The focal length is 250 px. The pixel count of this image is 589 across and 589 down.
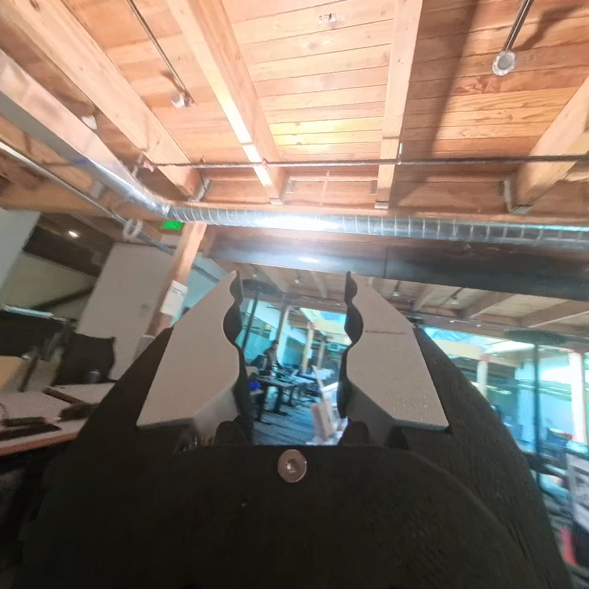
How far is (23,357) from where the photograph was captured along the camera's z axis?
1132 mm

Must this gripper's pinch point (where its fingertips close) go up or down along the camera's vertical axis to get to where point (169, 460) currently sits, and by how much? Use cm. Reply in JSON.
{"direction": "down", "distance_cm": 4.9}

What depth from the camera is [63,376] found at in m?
2.122

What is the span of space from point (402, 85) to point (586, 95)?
1.226m

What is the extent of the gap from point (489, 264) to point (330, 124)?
2.131 meters

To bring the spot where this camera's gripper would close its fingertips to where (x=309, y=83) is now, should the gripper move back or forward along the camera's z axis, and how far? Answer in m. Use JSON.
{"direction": "forward", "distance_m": 1.878}

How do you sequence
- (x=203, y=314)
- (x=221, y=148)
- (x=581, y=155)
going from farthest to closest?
(x=221, y=148), (x=581, y=155), (x=203, y=314)

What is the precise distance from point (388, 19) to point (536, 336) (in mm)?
2585

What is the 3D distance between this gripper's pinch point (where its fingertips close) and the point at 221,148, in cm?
337.3

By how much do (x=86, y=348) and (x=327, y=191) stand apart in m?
3.028

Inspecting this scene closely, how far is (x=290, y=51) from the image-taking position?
6.062ft

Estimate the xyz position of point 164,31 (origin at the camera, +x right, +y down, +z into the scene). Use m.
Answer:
(-0.995, -2.022, 1.897)

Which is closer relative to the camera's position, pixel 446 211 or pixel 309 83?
pixel 309 83

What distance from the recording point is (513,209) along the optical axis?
7.712ft

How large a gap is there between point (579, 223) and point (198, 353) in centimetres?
299.2

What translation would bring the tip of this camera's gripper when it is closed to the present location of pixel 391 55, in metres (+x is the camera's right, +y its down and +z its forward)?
(0.566, -1.376, 1.286)

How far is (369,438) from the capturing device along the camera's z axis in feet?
0.214

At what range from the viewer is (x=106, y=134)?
3.102m

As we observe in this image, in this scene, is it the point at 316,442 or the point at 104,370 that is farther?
the point at 104,370

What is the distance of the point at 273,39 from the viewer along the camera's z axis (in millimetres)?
1794

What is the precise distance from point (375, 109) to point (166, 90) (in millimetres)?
1969

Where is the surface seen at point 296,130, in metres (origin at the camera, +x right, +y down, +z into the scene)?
(0.017, -1.639, 2.466)

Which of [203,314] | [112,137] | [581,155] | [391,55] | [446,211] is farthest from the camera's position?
[112,137]

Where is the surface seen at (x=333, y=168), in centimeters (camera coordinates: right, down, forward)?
(44.9, -145.7, 285.9)

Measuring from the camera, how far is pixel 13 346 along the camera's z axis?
1048 mm

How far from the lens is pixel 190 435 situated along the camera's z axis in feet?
0.203

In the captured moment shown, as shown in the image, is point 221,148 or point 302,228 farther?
point 221,148
